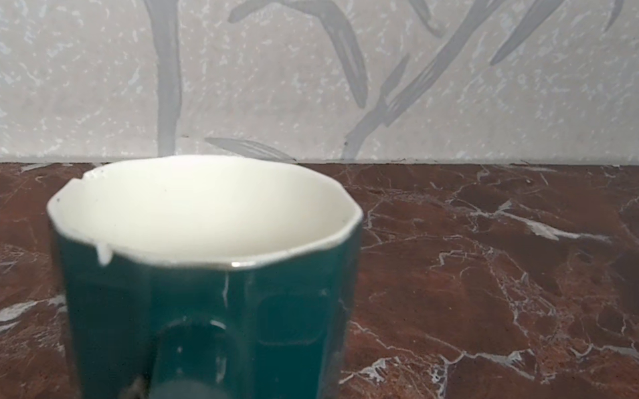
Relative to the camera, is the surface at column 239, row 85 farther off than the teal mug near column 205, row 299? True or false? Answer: true
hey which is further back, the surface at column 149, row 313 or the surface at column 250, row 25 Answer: the surface at column 250, row 25
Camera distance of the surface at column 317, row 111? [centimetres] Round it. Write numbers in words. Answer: forty-nine centimetres
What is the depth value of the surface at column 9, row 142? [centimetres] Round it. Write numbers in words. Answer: forty centimetres
